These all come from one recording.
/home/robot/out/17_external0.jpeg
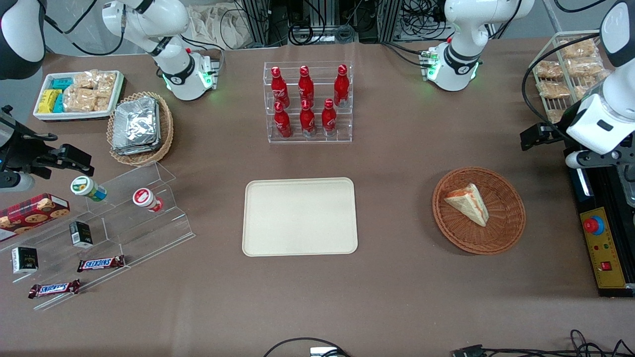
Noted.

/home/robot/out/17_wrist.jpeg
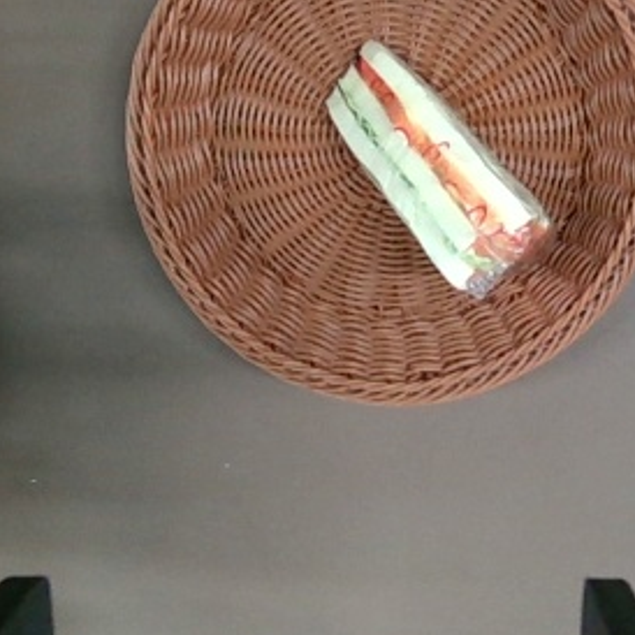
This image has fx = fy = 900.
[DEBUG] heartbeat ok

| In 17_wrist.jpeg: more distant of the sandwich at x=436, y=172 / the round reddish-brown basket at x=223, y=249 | round reddish-brown basket |
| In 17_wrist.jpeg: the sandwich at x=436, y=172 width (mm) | 53 |
